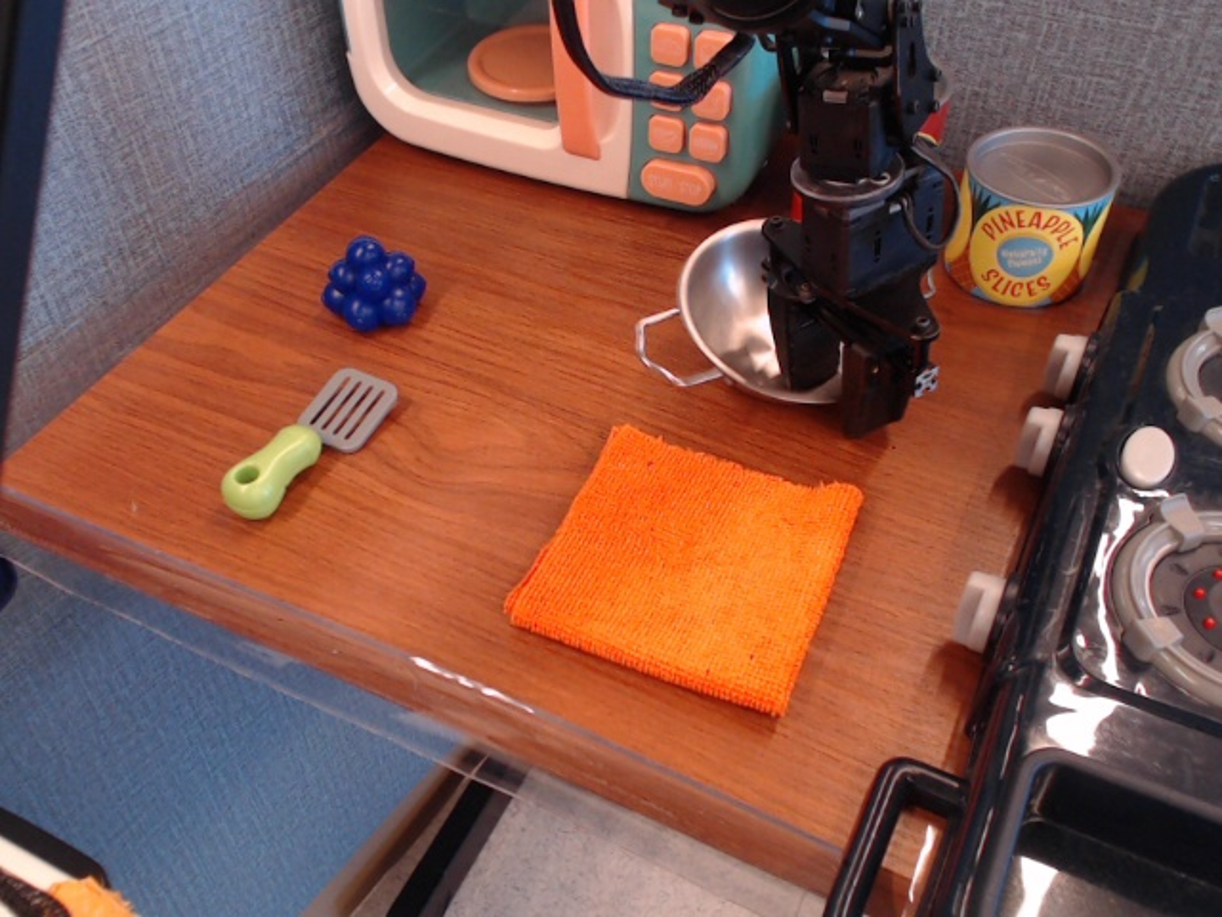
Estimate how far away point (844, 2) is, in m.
0.346
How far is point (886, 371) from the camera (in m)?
0.442
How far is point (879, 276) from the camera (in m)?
0.442
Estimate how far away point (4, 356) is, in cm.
15.2
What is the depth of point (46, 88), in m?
0.143
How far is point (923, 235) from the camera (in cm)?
44.1
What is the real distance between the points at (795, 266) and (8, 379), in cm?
36.7
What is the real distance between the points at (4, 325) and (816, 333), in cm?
38.4
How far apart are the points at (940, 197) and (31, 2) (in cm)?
35.6
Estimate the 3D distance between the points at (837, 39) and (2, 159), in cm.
27.3
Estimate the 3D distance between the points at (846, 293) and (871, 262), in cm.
1.4
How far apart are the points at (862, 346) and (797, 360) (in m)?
0.061
